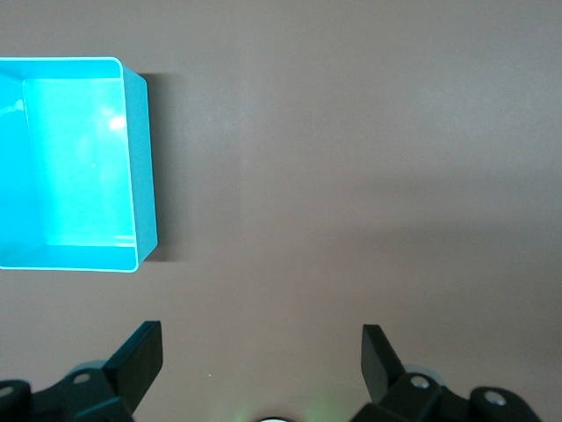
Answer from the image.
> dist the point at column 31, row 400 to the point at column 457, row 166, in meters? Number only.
0.627
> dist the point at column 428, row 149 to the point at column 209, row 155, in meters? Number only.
0.379
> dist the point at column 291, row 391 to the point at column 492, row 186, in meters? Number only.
0.545
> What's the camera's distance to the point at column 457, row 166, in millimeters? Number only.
584
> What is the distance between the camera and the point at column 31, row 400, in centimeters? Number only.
10.3
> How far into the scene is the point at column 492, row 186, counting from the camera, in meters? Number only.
0.589
